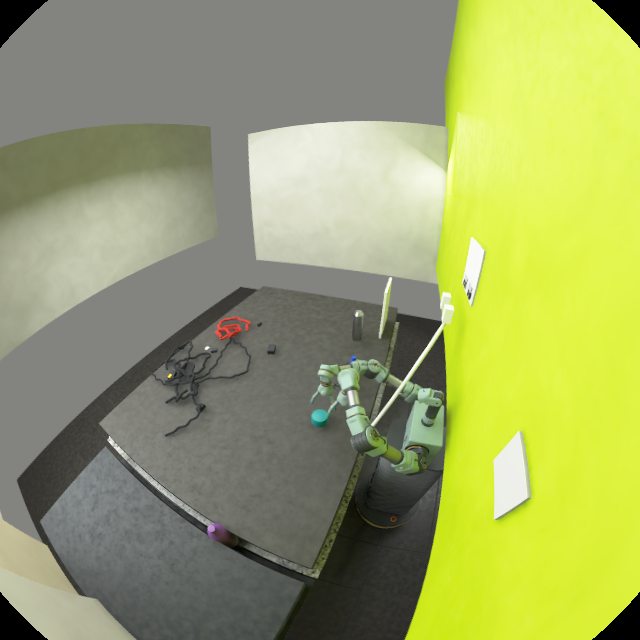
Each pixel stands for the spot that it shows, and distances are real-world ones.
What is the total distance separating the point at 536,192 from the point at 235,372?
6.697ft

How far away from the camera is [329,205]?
11.033ft

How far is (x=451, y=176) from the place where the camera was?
2.171m

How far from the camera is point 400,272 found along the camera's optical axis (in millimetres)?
3480

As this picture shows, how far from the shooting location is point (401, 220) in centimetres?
310.8

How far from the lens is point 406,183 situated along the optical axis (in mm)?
2830

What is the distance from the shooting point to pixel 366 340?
87.35 inches

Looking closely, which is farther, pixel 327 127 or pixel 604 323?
pixel 327 127

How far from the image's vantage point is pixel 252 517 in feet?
3.093

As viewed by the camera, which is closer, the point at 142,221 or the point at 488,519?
the point at 488,519

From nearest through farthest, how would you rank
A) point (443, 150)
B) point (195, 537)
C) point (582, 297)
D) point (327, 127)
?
point (582, 297)
point (195, 537)
point (443, 150)
point (327, 127)

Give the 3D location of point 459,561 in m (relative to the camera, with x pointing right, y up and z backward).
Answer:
(0.392, -0.679, -0.398)

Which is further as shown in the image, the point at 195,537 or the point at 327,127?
the point at 327,127

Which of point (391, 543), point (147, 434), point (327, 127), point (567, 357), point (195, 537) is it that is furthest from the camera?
point (327, 127)

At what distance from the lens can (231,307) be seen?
506.0 centimetres

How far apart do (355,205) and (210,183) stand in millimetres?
3470

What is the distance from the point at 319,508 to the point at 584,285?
1321 millimetres

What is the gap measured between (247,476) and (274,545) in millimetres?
416

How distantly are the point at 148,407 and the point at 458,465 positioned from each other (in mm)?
1937

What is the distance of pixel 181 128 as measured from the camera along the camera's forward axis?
3.360 meters

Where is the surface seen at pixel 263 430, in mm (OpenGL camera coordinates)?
(-345, -675, -1420)

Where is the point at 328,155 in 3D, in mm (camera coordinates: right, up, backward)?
(117, 2268, -2984)

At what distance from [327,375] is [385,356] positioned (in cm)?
89.0
